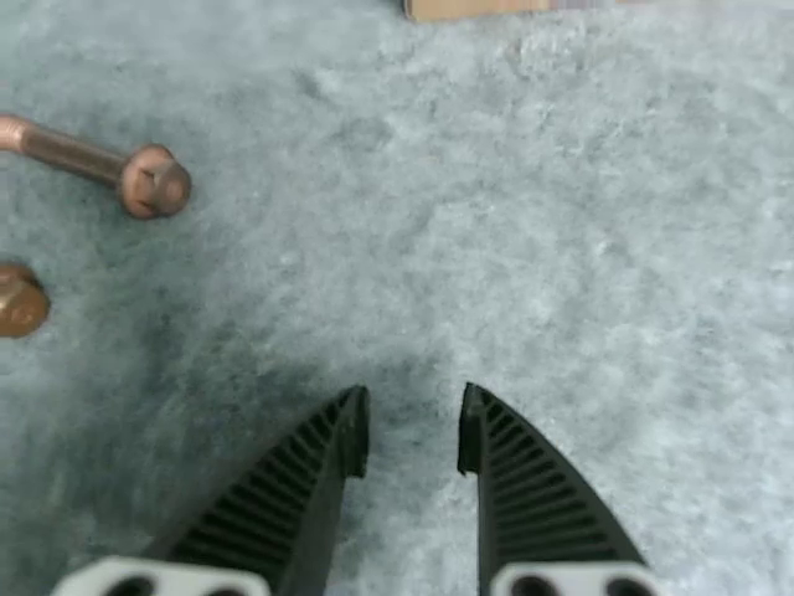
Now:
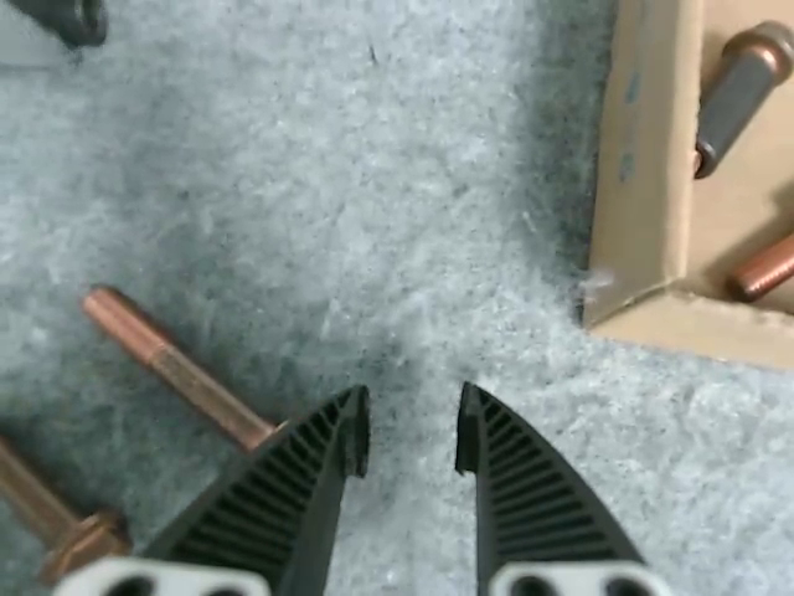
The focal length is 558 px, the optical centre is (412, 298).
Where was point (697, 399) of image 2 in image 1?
[522, 45]
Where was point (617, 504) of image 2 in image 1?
[468, 150]
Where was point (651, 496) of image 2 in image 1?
[498, 134]
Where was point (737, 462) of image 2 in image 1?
[570, 86]
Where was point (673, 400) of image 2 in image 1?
[500, 53]
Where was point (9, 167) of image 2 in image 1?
out of view
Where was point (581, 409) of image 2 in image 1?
[418, 83]
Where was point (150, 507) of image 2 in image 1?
[49, 270]
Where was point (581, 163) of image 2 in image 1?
out of view
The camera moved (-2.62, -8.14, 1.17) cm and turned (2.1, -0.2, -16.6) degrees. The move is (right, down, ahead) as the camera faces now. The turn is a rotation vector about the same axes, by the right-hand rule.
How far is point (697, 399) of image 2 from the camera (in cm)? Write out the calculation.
Match in image 1: (522, 45)
Lens distortion: small
Corrected for the turn = (522, 45) rotated by (-2.1, 0.2, 16.6) degrees = (586, 110)
Parallax in y = 110 - 399 = -289 px
Pixels from centre = 110 - 298 = -188 px
Depth = (focal length · move down - pixels from centre · move ahead) / parallax = (558 · (-8.14) - (-188) · 1.17) / (-289) = (-4542.12 - (-219.96)) / (-289) = -4322.16 / (-289) = 15.0 cm
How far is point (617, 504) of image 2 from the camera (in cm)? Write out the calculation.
Match in image 1: (468, 150)
Lens distortion: small
Corrected for the turn = (468, 150) rotated by (-2.1, 0.2, 16.6) degrees = (506, 194)
Parallax in y = 194 - 504 = -310 px
Pixels from centre = 194 - 298 = -104 px
Depth = (focal length · move down - pixels from centre · move ahead) / parallax = (558 · (-8.14) - (-104) · 1.17) / (-310) = (-4542.12 - (-121.68)) / (-310) = -4420.44 / (-310) = 14.3 cm
